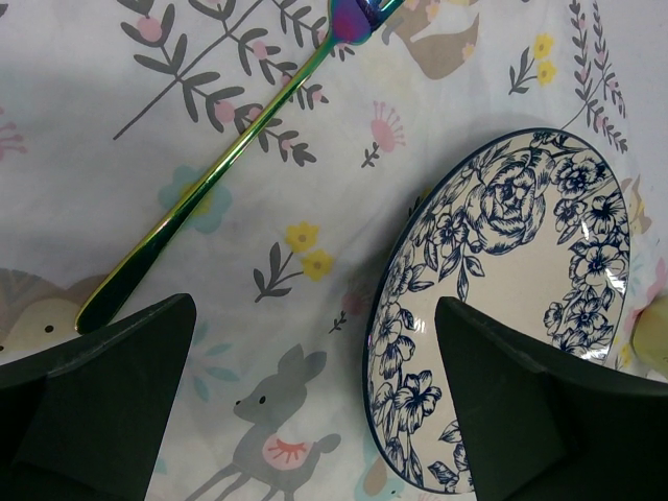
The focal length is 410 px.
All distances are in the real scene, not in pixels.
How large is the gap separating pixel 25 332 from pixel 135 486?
0.233ft

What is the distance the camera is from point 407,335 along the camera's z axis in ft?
0.701

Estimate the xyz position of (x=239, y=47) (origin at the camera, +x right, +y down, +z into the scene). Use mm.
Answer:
(-33, -77, 149)

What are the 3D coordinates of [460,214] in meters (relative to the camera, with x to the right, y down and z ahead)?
(0.068, -0.022, 0.212)

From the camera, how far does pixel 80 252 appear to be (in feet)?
0.460

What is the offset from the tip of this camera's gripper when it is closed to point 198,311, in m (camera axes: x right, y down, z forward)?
(-0.047, 0.005, 0.015)

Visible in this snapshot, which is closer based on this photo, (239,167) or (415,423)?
(239,167)

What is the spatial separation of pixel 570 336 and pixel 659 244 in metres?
0.134

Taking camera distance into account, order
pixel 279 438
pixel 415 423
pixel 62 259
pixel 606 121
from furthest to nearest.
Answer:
1. pixel 606 121
2. pixel 415 423
3. pixel 279 438
4. pixel 62 259

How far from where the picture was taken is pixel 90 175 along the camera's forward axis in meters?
0.137

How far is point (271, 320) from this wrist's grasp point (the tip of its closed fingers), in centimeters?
3.9

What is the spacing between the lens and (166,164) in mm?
147

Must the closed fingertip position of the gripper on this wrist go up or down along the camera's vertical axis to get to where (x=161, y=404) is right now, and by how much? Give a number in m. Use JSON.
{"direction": "down", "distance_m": 0.027}

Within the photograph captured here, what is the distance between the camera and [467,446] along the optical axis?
0.116 meters

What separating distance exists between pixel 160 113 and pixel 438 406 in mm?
208

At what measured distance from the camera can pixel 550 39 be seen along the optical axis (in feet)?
0.730

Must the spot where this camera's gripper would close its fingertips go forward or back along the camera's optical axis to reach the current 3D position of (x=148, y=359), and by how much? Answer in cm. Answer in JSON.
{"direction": "back", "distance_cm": 3.7}

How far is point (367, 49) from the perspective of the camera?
0.173m

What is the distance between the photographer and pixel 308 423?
203 mm

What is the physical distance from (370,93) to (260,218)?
0.240 feet

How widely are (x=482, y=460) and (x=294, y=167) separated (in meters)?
0.124

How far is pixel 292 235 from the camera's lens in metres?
0.176

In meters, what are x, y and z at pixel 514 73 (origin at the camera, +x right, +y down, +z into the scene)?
(0.098, -0.098, 0.216)

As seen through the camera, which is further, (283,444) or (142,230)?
(283,444)

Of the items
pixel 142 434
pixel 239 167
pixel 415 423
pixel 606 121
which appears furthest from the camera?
pixel 606 121

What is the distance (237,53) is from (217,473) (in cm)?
17.9
